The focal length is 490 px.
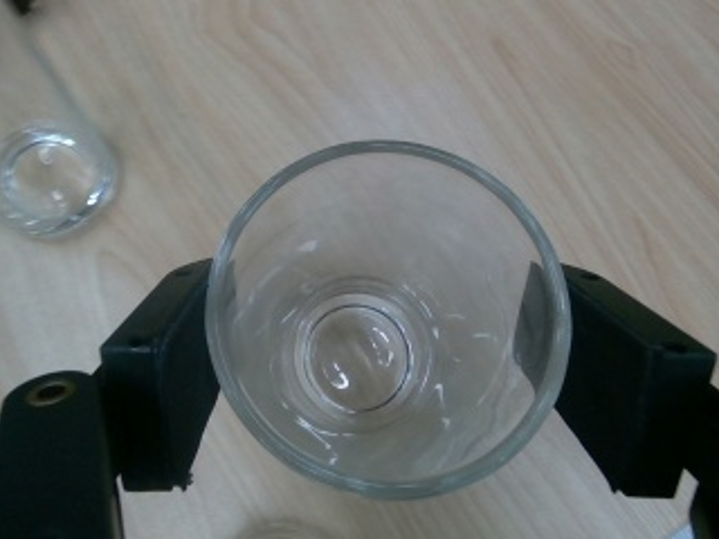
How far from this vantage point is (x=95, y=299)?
0.668ft

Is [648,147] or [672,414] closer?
[672,414]

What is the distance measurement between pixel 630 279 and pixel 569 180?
0.054m

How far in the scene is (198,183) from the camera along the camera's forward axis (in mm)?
224

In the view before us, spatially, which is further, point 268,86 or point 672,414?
point 268,86

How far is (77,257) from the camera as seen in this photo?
0.208 metres

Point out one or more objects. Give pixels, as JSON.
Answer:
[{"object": "clear drinking glass", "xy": [389, 313]}]

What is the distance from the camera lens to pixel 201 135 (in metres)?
0.230

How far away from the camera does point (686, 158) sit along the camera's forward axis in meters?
0.256

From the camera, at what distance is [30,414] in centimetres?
6.0

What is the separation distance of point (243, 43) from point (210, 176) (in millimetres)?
77

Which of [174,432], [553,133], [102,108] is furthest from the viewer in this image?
[553,133]

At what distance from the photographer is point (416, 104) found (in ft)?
0.813

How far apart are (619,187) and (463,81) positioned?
93 mm

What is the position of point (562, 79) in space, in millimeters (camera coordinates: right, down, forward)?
(106, -100, 261)

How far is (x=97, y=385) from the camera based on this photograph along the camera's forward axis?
6.7cm

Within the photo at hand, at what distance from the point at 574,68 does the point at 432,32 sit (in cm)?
7.7

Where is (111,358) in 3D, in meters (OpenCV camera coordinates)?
(-0.035, 0.013, 0.067)
